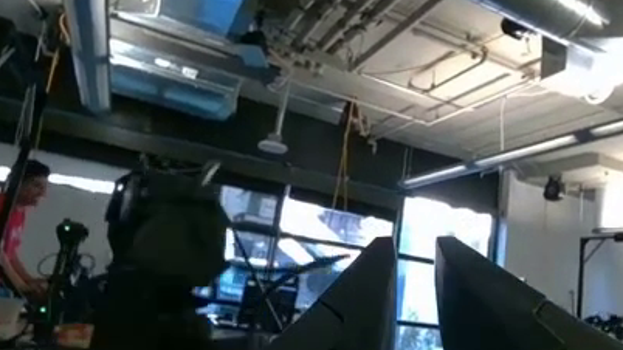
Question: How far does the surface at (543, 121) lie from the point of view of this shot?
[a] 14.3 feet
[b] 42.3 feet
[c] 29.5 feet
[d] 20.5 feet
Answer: [a]

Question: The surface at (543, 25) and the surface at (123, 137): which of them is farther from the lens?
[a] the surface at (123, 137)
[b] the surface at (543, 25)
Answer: [a]

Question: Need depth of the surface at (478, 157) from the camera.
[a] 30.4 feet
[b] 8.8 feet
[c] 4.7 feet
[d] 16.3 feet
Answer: [d]

